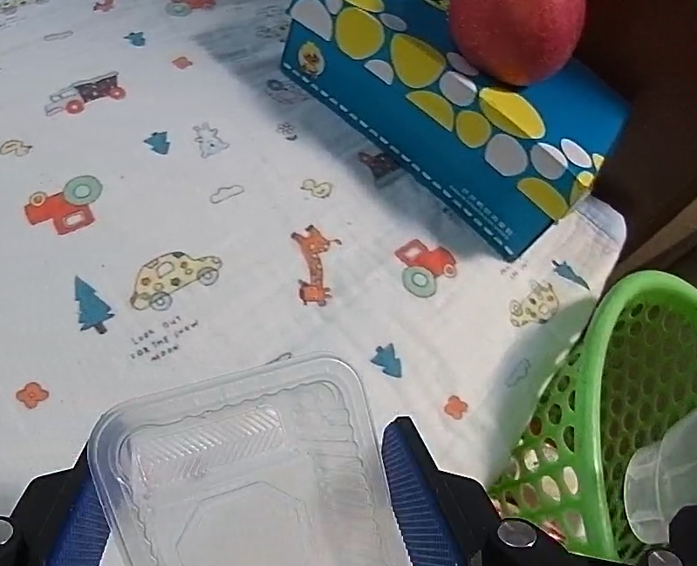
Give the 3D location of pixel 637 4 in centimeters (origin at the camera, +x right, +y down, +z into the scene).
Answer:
(22.8, -20.6, 32.6)

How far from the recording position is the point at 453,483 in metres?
0.094

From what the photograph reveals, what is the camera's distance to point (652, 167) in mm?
387

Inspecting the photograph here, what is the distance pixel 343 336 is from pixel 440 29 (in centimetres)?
20.7

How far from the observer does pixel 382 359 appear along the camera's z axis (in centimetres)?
27.4

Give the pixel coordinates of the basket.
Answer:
[680, 337]

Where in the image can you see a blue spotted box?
[427, 94]

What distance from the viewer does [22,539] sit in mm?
64

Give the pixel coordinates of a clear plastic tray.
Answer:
(253, 555)

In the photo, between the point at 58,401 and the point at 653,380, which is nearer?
the point at 58,401

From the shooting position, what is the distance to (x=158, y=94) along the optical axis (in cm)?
32.0

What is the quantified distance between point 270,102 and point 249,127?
0.032 metres

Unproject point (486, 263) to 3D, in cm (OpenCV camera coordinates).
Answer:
(8.9, -1.2, 33.8)

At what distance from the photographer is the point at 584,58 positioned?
1.247 ft

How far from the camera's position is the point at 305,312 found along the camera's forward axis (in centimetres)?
27.5

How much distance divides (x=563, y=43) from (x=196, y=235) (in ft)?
0.772

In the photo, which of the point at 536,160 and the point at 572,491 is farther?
the point at 536,160

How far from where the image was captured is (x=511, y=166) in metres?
0.297

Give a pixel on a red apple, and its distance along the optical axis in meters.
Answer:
(515,16), 0.260 meters

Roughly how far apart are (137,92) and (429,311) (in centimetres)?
22.8

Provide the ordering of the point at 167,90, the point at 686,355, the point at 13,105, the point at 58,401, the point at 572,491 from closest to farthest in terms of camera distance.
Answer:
the point at 58,401 < the point at 572,491 < the point at 13,105 < the point at 167,90 < the point at 686,355
